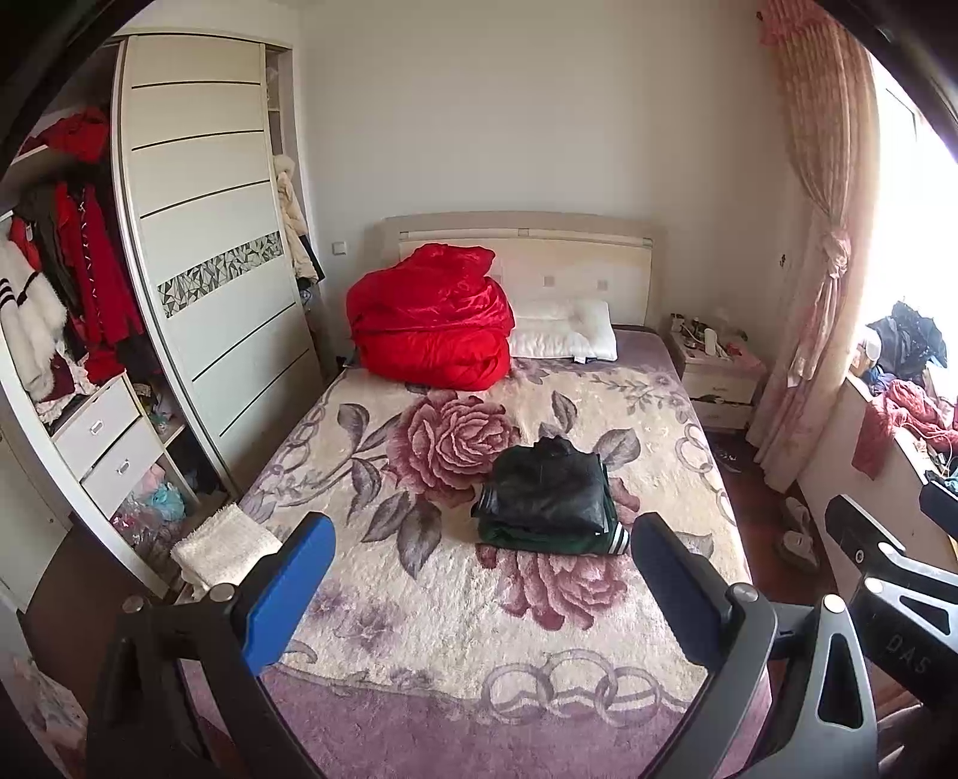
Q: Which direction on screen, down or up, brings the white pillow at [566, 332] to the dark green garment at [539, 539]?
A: Down.
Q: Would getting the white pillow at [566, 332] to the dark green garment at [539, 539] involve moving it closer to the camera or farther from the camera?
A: Closer.
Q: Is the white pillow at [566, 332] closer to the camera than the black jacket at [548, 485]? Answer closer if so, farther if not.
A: Farther.
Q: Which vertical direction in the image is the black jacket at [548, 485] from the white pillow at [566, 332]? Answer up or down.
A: Down.
